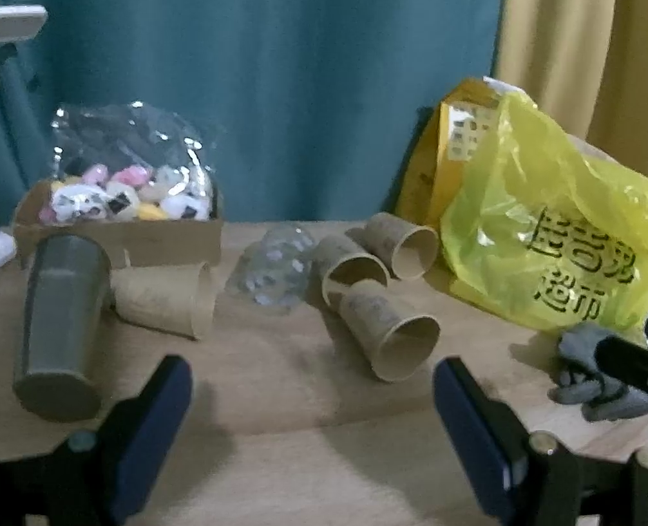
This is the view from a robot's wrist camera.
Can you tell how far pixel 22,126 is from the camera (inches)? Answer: 14.2
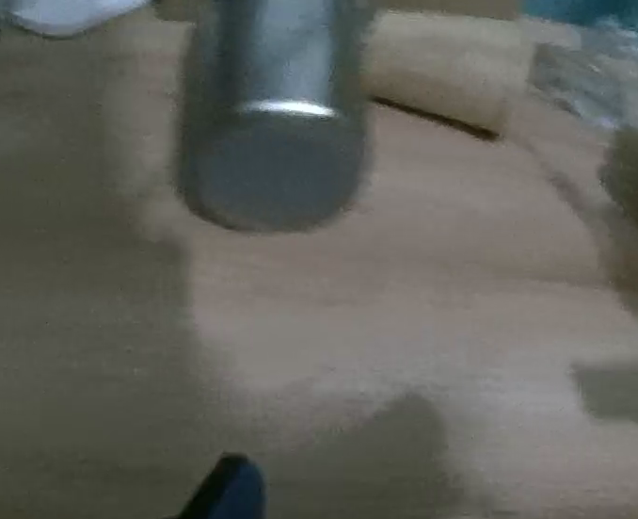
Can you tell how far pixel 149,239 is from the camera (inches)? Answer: 9.6
